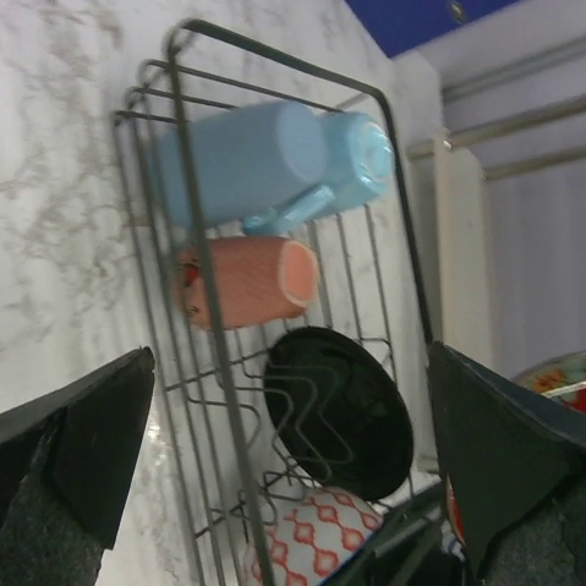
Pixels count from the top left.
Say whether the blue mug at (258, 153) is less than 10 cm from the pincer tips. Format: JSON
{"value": false}
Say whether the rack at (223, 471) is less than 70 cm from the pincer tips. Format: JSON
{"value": true}
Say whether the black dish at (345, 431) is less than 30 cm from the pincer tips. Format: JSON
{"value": true}
